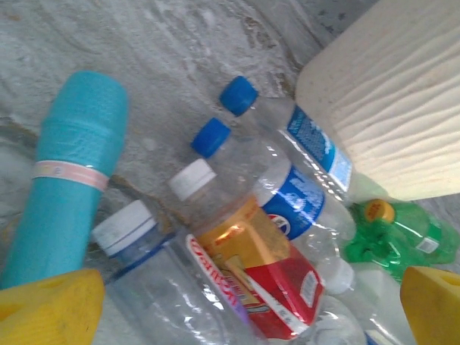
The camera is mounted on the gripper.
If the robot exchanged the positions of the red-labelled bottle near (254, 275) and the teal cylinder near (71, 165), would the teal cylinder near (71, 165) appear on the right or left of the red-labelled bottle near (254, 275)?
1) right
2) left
1

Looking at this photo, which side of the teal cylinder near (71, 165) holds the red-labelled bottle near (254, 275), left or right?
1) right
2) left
1

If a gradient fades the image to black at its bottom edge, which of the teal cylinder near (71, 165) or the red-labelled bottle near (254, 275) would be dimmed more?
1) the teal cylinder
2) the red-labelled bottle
2

